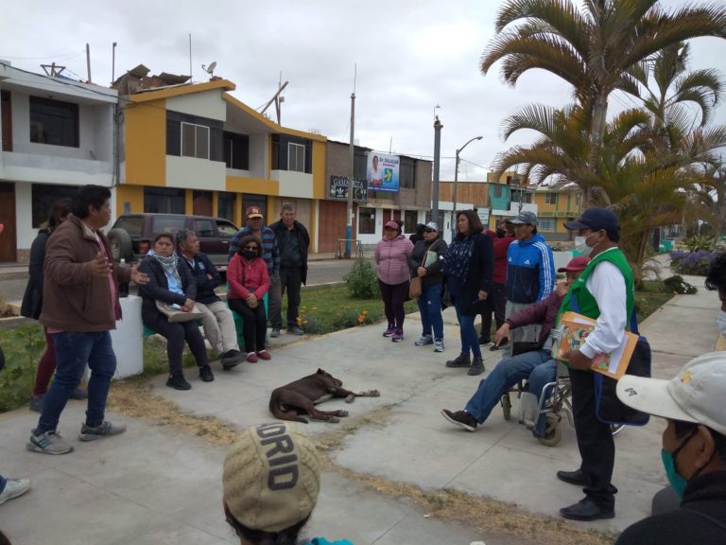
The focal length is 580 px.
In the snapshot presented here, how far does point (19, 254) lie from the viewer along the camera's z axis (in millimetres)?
20984

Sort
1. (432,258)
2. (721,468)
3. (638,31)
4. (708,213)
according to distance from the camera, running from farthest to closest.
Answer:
(708,213) > (638,31) > (432,258) > (721,468)

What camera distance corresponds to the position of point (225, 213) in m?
29.2

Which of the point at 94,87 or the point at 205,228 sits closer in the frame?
the point at 205,228

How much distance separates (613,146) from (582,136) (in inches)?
24.8

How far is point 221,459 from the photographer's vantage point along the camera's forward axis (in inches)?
164

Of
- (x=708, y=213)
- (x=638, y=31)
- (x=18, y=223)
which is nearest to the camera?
(x=638, y=31)

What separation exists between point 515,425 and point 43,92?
71.2ft

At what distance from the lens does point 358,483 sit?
12.6ft

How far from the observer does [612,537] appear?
3246mm

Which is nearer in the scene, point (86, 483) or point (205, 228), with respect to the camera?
point (86, 483)

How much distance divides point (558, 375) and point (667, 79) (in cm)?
1371

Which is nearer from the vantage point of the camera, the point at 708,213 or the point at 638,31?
the point at 638,31

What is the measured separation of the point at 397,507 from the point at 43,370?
328cm

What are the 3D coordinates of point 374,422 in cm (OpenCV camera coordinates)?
(10, 128, 499)

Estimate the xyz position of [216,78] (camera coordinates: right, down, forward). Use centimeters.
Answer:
(-691, -914, 2747)

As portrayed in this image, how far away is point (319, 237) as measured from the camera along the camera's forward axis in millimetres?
33656

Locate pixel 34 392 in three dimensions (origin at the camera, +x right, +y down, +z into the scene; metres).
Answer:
(-2.85, 1.04, 5.06)

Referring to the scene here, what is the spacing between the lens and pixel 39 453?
13.6 feet

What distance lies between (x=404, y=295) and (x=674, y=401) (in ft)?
21.6

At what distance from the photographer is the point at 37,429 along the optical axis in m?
4.16

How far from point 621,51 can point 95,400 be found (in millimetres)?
10991

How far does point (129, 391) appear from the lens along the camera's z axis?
5.62 meters
